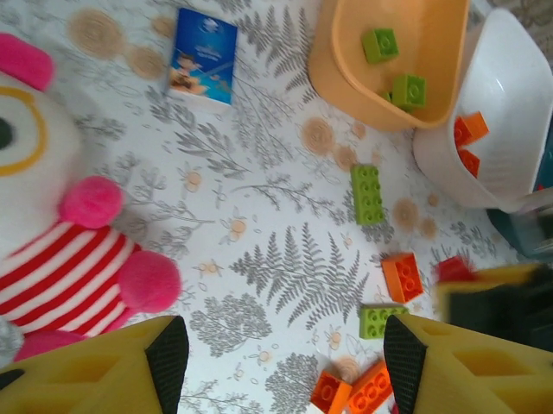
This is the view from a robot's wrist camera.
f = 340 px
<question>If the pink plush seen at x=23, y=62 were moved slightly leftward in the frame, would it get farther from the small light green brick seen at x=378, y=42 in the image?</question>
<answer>yes</answer>
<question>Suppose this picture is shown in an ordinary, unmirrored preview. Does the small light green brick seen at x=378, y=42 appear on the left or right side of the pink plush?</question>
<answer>right</answer>
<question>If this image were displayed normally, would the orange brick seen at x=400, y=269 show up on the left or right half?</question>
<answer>right</answer>
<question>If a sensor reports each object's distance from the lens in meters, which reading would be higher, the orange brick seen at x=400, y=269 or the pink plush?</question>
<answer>the orange brick</answer>
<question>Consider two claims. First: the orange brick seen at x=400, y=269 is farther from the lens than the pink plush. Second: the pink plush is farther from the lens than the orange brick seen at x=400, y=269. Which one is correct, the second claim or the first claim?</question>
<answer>the first claim</answer>
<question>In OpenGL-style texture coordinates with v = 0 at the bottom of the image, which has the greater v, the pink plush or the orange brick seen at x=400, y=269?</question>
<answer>the pink plush</answer>
